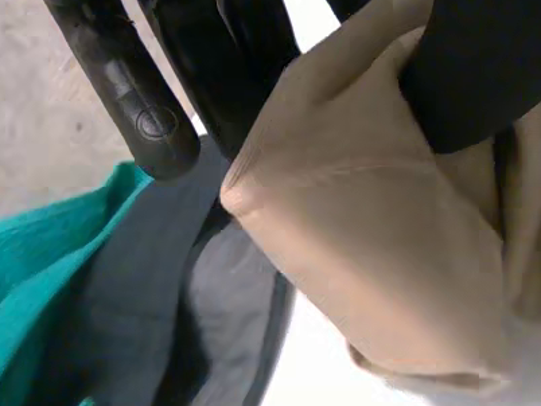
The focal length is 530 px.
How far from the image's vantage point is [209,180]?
0.275 m

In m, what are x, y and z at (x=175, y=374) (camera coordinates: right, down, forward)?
(-0.041, 0.075, 0.240)

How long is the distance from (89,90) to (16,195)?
0.137 metres

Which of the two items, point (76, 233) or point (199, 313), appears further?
point (76, 233)

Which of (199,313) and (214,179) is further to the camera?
(214,179)

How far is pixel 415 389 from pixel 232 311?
0.310 feet

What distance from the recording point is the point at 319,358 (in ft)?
0.635

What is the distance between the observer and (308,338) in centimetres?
20.5

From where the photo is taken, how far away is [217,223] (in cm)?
26.0

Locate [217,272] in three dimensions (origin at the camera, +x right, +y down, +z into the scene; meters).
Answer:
(-0.023, 0.030, 0.236)

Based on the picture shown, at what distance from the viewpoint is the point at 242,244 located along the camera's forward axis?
0.810ft

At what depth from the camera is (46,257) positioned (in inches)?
11.47

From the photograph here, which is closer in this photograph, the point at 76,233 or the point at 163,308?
the point at 163,308

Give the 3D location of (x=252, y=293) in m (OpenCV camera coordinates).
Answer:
(-0.007, 0.038, 0.224)

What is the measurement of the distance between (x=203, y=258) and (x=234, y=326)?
35mm

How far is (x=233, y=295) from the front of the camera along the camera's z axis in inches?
8.97

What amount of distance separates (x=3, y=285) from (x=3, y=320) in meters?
0.049

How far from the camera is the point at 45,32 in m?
0.564

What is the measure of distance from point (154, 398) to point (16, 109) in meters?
0.439

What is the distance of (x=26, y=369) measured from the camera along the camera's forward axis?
0.255 metres

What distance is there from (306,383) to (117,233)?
0.136 m
